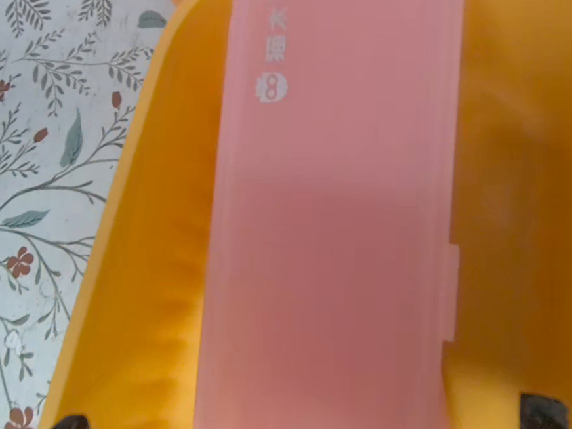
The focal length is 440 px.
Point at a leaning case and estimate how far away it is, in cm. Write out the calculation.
Location: (330, 216)
Edges: (209, 248), (458, 248)
Apparent span = 458 - 209 = 249 px
Physical span: about 7.9 cm
Distance = focal length * physical span / apparent span = 440 * 7.9 / 249 = 14.0 cm
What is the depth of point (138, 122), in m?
0.16
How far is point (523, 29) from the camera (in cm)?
16.2
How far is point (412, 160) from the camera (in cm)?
13.6
